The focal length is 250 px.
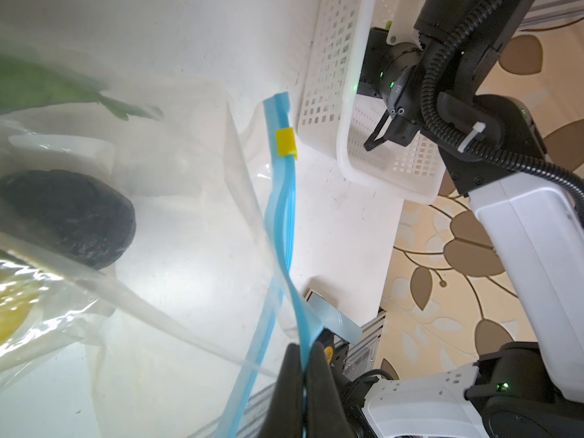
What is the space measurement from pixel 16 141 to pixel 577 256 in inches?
15.48

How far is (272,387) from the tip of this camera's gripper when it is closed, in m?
0.379

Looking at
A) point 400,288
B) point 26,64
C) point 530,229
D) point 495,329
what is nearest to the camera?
point 26,64

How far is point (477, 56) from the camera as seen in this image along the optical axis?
0.177 m

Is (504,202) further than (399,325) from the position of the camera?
No

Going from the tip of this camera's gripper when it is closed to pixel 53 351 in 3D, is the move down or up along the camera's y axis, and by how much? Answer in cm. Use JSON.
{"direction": "down", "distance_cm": 4.6}

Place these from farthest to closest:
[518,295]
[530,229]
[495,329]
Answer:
1. [495,329]
2. [518,295]
3. [530,229]

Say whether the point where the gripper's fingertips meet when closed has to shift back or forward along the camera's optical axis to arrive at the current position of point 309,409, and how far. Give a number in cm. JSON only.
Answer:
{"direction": "back", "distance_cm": 2.9}

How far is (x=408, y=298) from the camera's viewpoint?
0.680m

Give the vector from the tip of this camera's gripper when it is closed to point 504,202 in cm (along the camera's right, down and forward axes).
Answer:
(16.6, -6.3, 9.1)

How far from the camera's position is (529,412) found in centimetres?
20.2

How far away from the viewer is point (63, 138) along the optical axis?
0.176 meters

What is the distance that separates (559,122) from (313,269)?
57.9cm

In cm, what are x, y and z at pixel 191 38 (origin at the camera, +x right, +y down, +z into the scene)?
(-8.6, -14.6, 21.5)

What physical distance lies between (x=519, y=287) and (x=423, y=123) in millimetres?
158

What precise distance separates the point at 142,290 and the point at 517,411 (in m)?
0.359

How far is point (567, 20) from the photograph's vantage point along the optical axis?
0.458 m

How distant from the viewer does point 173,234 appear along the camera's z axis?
0.796 feet

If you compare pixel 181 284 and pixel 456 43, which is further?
pixel 181 284

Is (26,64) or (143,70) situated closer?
(26,64)

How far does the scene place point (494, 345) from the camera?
0.541 m

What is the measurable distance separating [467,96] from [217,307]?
0.318m

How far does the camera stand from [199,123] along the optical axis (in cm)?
23.4

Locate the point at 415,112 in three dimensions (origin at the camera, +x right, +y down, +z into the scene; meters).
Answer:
(0.115, -0.091, 0.218)

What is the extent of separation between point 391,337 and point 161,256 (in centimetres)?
70.2

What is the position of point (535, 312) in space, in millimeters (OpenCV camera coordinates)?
(209, 75, 196)

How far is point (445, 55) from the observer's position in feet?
0.602
